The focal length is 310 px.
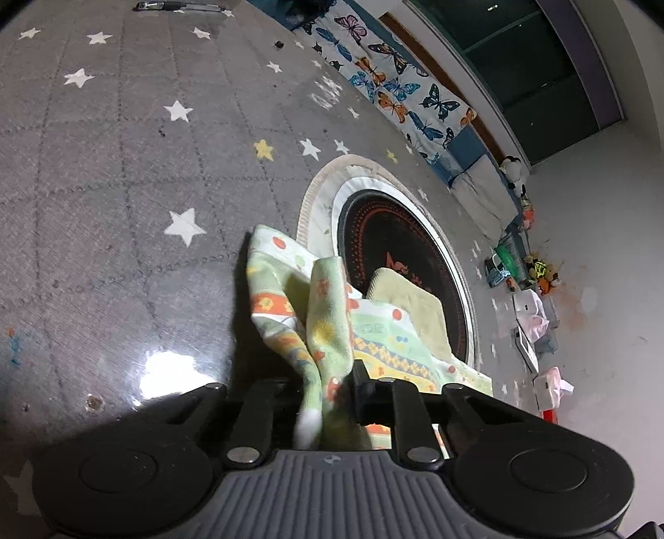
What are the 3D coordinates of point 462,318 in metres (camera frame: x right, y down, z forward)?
(0.170, 0.035, 0.386)

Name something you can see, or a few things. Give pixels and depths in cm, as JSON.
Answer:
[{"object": "yellow-green folded towel", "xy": [415, 299], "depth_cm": 28.0}, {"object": "starred table", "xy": [124, 165], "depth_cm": 13.4}, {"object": "round dark inset", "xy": [398, 231], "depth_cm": 34.0}, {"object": "patterned green cloth", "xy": [327, 314], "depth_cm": 14.3}]

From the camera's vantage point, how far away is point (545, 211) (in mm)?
2219

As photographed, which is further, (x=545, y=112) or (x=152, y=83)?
(x=545, y=112)

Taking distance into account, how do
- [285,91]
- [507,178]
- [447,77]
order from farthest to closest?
1. [507,178]
2. [447,77]
3. [285,91]

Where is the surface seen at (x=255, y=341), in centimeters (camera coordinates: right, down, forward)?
(-4.2, 2.6, 16.2)

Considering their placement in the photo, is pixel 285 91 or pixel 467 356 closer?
pixel 285 91

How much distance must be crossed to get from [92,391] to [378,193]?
12.91 inches

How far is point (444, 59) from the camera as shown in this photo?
176.0 cm

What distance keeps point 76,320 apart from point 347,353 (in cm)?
12.3

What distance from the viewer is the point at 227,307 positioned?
0.515 ft

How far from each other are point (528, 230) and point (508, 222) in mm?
390

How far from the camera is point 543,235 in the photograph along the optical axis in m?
2.143

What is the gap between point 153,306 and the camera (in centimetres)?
12.7

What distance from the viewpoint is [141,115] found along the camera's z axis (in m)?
0.149

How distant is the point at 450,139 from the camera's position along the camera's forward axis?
1.697 meters

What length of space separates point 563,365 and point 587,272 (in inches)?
28.74

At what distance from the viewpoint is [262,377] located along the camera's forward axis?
6.15 inches
